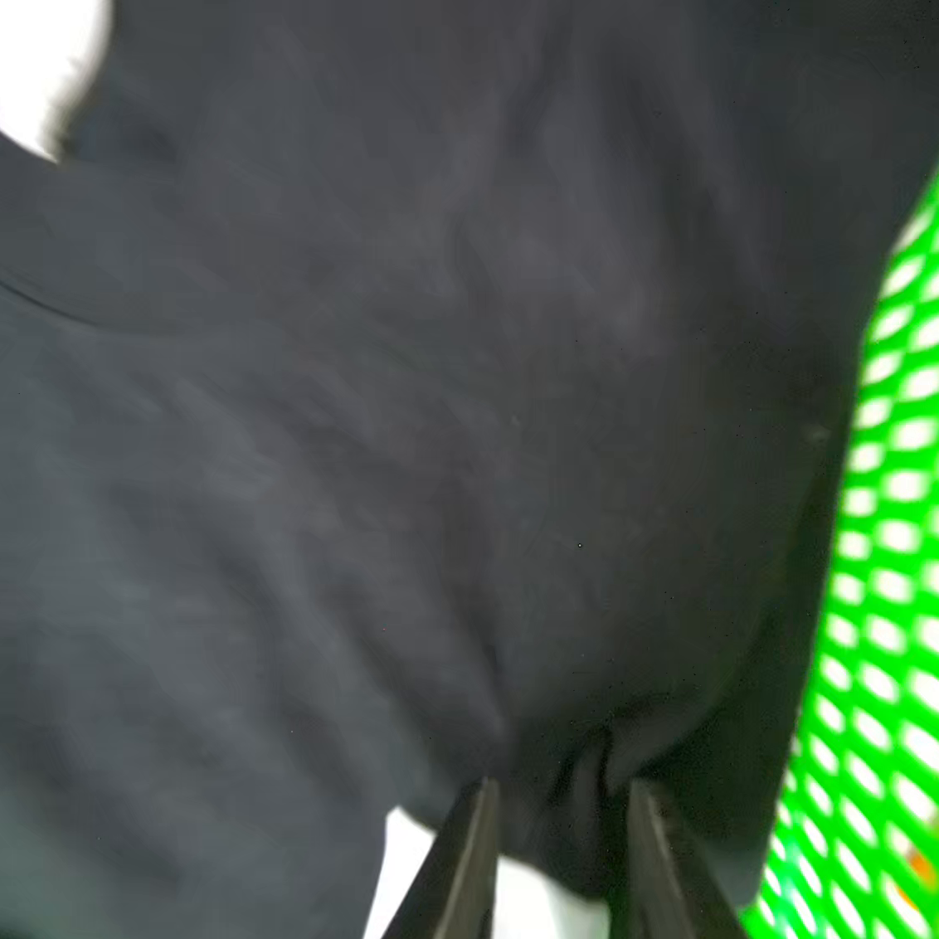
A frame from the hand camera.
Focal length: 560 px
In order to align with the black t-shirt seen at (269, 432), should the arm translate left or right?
Left
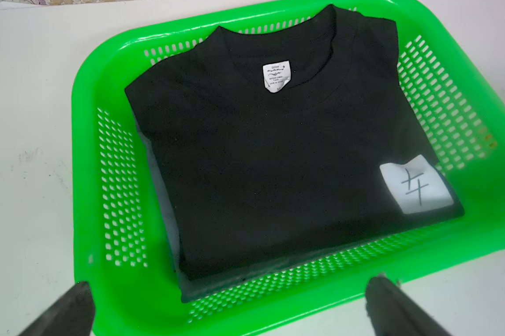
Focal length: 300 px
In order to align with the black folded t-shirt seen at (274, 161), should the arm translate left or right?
Right
